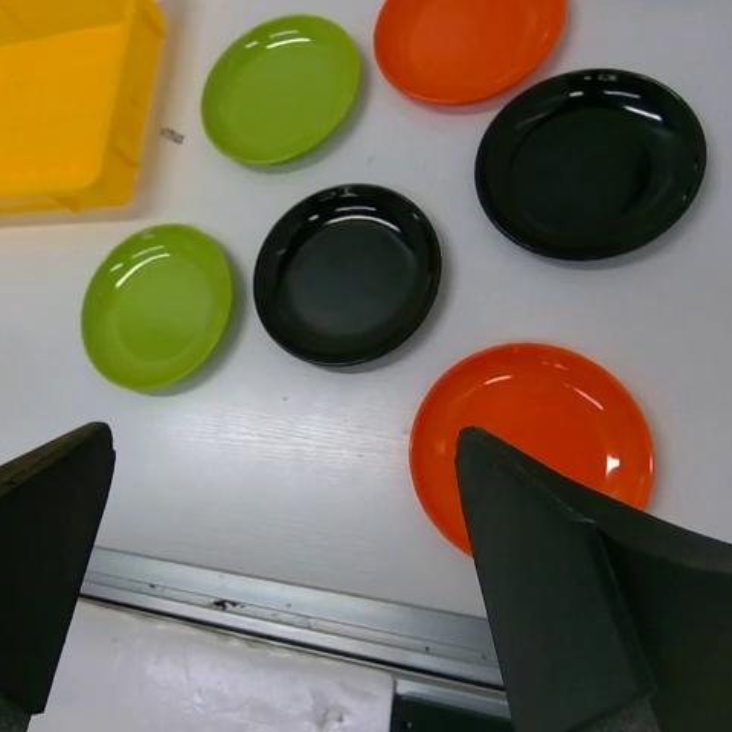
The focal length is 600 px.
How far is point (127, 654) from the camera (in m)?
0.457
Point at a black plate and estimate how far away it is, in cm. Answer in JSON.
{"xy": [590, 160], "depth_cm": 43.2}
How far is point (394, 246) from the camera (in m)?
0.471
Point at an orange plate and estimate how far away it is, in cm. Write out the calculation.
Location: (446, 52)
Edge pixels: (375, 52), (548, 52)
Size in pixels = 548 - 375 = 173 px
Real size ≈ 13.9 cm
Distance = focal length × real size / size in pixels = 600 × 13.9 / 173 = 48.2 cm
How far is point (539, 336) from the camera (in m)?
0.422
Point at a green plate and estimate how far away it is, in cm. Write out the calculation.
Location: (282, 87)
Edge pixels: (211, 136), (353, 41)
Size in pixels = √((353 - 211)² + (136 - 41)²) = 171 px
Real size ≈ 15.0 cm
Distance = focal length × real size / size in pixels = 600 × 15.0 / 171 = 52.6 cm
